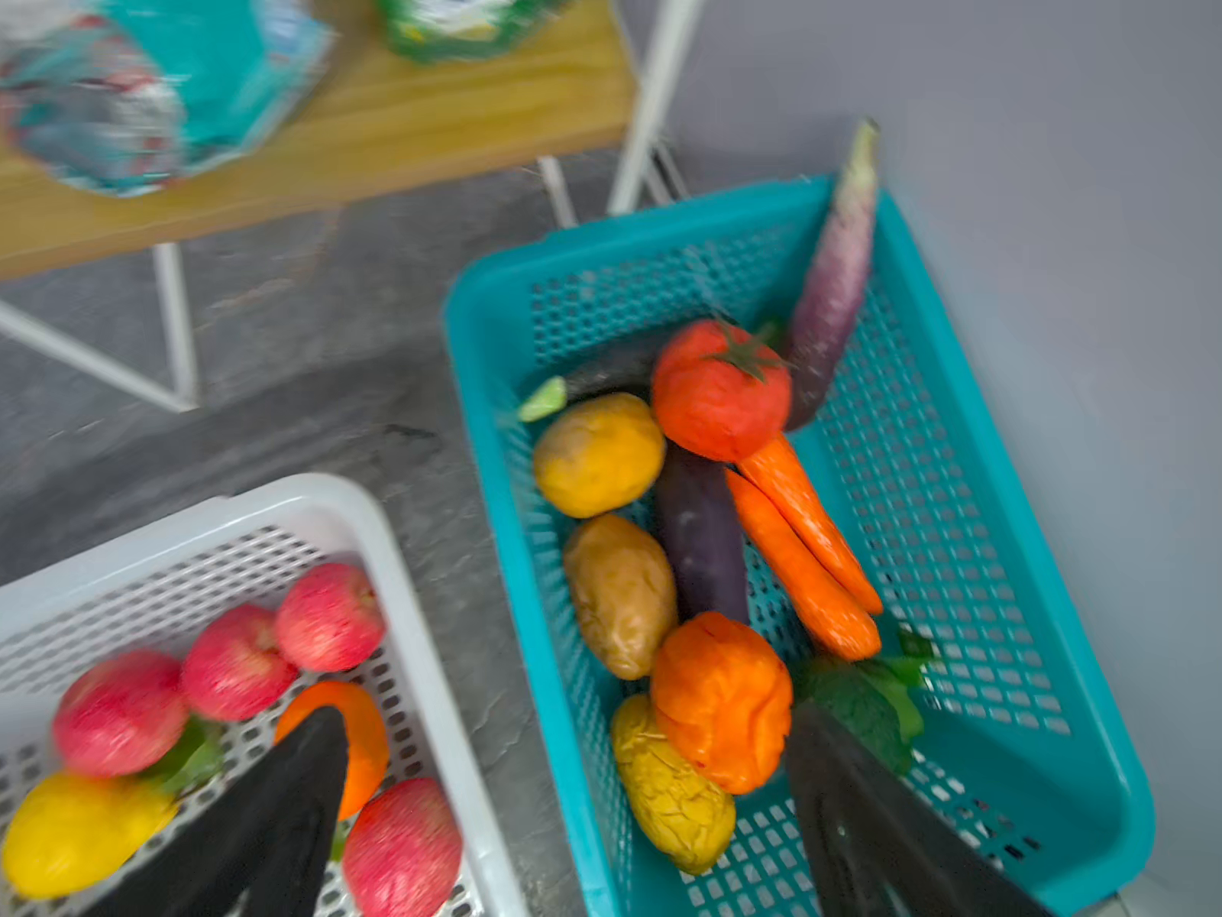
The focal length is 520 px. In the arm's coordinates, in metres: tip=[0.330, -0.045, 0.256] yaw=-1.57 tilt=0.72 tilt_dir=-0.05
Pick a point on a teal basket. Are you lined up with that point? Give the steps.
Teal basket: at (1063, 793)
Spot straight below the gripper: (545, 644)
Error right in the image ≈ 0.261 m
Error up in the image ≈ -0.073 m
Image right, in the arm's axes = (cos(yaw), sin(yaw)) = (cos(-1.57), sin(-1.57)) = (0.001, -1.000)
Image up, in the arm's axes = (-sin(yaw), cos(yaw)) = (1.000, 0.001)
Move = error right × image right + error up × image up = 0.261 × (0.001, -1.000) + (-0.073) × (1.000, 0.001) = (-0.073, -0.261) m
Target = tip + move = (0.330, -0.045) + (-0.073, -0.261) = (0.257, -0.306) m
Length of the move = √((-0.073)² + (-0.261)²) = 0.271 m
Lined up (within 0.02 m)? 0.271 ≥ 0.02, so no
